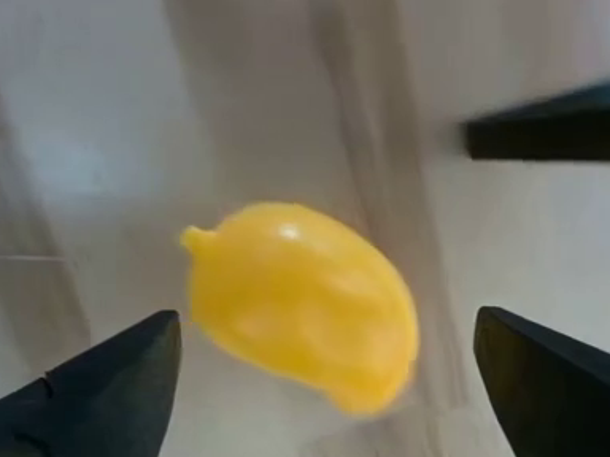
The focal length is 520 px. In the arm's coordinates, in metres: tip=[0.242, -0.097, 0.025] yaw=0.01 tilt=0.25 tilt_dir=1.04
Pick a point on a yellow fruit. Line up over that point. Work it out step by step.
Yellow fruit: pixel (302, 324)
Spot straight below the gripper: (331, 325)
Error right in the image ≈ -0.007 m
Error up in the image ≈ 0.000 m
Image right, in the arm's axes = (cos(yaw), sin(yaw)) = (cos(0.01), sin(0.01)) = (1.000, 0.010)
Image up, in the arm's axes = (-sin(yaw), cos(yaw)) = (-0.010, 1.000)
Move = error right × image right + error up × image up = -0.007 × (1.000, 0.010) + 0.000 × (-0.010, 1.000) = (-0.007, 0.000) m
Target = tip + move = (0.242, -0.097) + (-0.007, 0.000) = (0.235, -0.097) m
Length of the move = √((-0.007)² + 0.000²) = 0.007 m
Lined up before moving (within 0.02 m)? 0.007 < 0.02, so yes
